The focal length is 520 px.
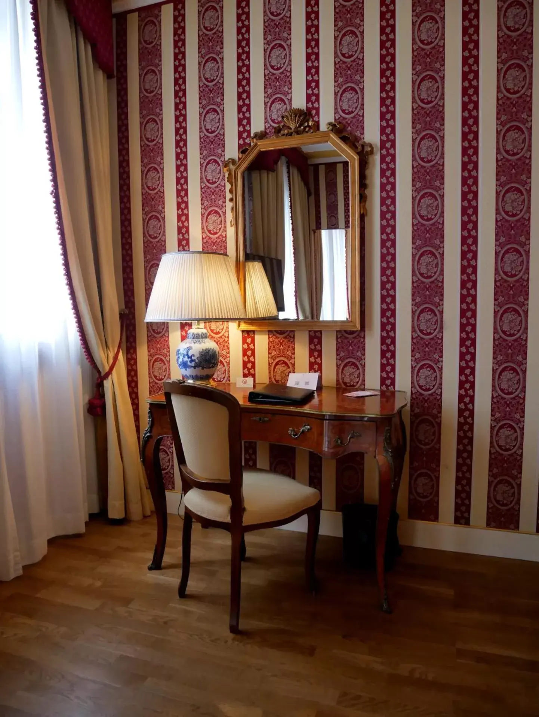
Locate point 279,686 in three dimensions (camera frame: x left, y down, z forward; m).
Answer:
(-0.03, 1.02, 1.63)

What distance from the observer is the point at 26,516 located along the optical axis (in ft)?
7.91

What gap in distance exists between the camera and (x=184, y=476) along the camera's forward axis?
2.04 metres

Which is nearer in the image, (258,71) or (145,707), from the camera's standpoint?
(145,707)

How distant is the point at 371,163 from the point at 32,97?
1.64 m

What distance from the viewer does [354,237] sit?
2.52 meters

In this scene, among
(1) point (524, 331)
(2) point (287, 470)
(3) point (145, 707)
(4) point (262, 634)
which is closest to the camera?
(3) point (145, 707)

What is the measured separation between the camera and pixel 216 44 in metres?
2.72

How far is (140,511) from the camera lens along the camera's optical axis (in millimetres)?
2885

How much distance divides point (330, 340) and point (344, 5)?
5.24ft

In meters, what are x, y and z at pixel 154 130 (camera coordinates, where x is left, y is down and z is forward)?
(0.64, -1.26, 2.89)

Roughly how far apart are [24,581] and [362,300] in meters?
1.99

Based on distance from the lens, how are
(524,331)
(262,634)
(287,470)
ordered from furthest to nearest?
1. (287,470)
2. (524,331)
3. (262,634)

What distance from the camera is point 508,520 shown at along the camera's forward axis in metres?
2.46

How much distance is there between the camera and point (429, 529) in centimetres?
257

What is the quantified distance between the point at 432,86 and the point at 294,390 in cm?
153

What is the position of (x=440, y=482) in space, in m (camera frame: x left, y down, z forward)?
(-0.83, 0.60, 2.54)

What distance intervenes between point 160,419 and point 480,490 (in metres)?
1.54

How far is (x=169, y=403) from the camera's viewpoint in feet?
6.56

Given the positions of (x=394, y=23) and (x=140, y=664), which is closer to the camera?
(x=140, y=664)

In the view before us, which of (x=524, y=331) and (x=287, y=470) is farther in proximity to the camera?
(x=287, y=470)

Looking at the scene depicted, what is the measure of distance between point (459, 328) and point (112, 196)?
80.0 inches

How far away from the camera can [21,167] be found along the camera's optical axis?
7.95ft
